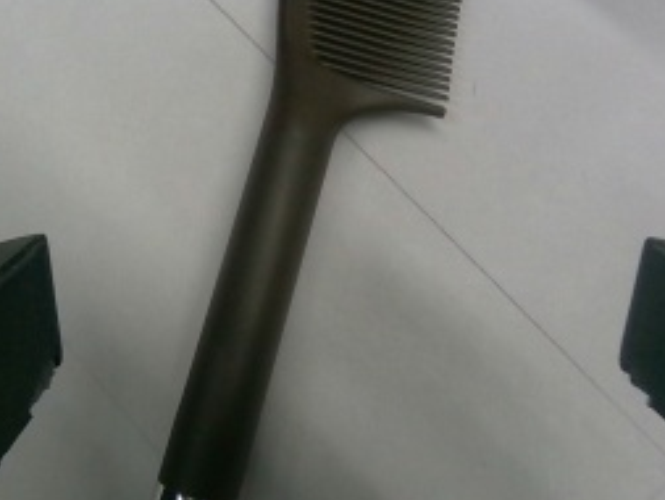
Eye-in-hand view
Query: dist point (516, 182) to point (398, 322)? Measure in centimeters. A rough figure will do.
Result: 5 cm
Query: dist point (208, 327) to point (608, 93)? Measure in centimeters. A rough figure will do.
Result: 12 cm
Query: dist point (298, 211) to point (229, 6)? Measure in centimeters. A rough figure will do.
Result: 7 cm
Query: What's the depth of point (298, 211) in this frame? Measure in centimeters. A rough figure will do.
Result: 14 cm
Query: I wonder if point (650, 340) is further away from the camera than point (208, 327).
Result: no
Query: For this image, determine the depth of point (229, 6). Measure in centimeters. A rough figure will do.
Result: 16 cm
Query: Where along the depth axis is point (516, 182), counting from the camera? Measure in centimeters. A rough figure will do.
Result: 16 cm
Query: So how far away from us is point (608, 93) in this picture? Measure in centimeters. A rough figure will do.
Result: 16 cm
